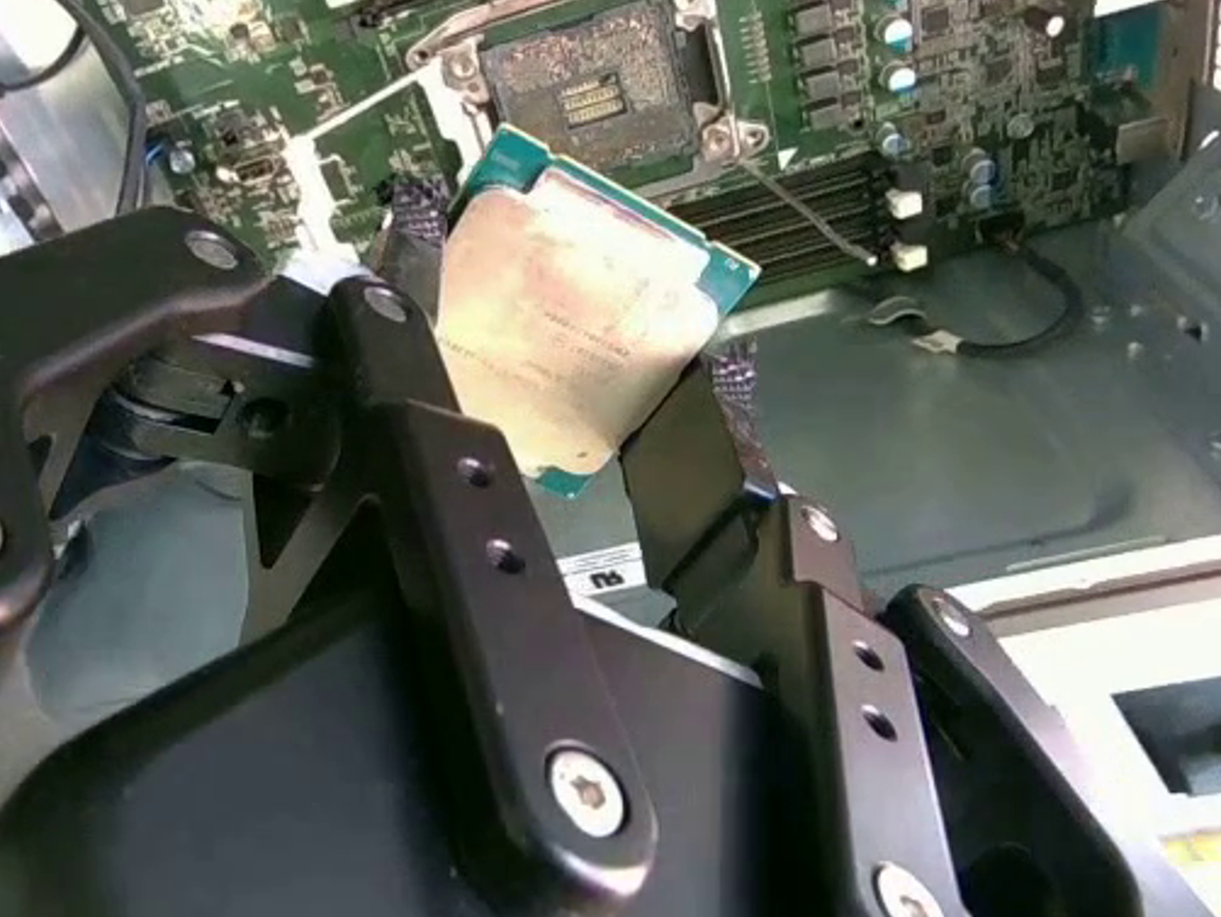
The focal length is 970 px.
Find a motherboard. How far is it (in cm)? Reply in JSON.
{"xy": [733, 6], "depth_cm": 28.6}
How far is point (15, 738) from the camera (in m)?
0.062
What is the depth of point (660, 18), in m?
0.287
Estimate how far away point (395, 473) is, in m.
0.084
